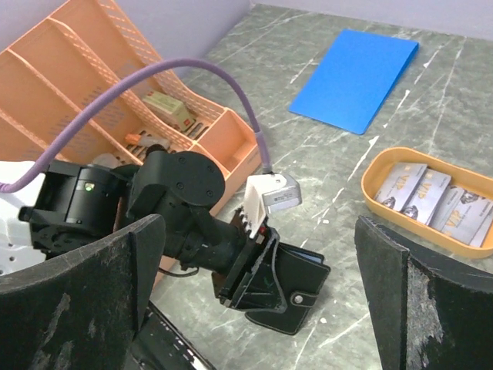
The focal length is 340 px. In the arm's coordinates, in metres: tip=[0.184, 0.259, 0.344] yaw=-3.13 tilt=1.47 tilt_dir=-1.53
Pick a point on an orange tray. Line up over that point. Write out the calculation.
Orange tray: pixel (473, 181)
Spot straight below the gripper: (345, 343)
Offset right in the picture: about 0.195 m
Offset up in the picture: about 0.186 m
Picture right, in the arm's axes = (cos(yaw), sin(yaw)) = (cos(-3.13), sin(-3.13)) = (-1.000, -0.012)
Picture up, in the arm's axes = (-sin(yaw), cos(yaw)) = (0.012, -1.000)
Move = offset right * picture right + offset up * picture up = 0.195 * (-1.000, -0.012) + 0.186 * (0.012, -1.000) = (-0.193, -0.188) m
Goal = tip + move = (0.184, 0.259) + (-0.193, -0.188) = (-0.009, 0.071) m
Distance to move = sqrt((-0.193)^2 + (-0.188)^2) = 0.269 m
Lined up before the move (within 0.02 m)? 0.269 >= 0.02, so no
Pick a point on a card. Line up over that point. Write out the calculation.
Card: pixel (420, 206)
Spot straight below the gripper: (345, 343)
Offset right in the picture: about 0.123 m
Offset up in the picture: about 0.161 m
Picture right, in the arm's axes = (cos(yaw), sin(yaw)) = (cos(-3.13), sin(-3.13)) = (-1.000, -0.012)
Picture up, in the arm's axes = (-sin(yaw), cos(yaw)) = (0.012, -1.000)
Move = offset right * picture right + offset up * picture up = 0.123 * (-1.000, -0.012) + 0.161 * (0.012, -1.000) = (-0.121, -0.162) m
Goal = tip + move = (0.184, 0.259) + (-0.121, -0.162) = (0.063, 0.097) m
Distance to move = sqrt((-0.121)^2 + (-0.162)^2) = 0.202 m
Lined up before the move (within 0.02 m)? 0.202 >= 0.02, so no
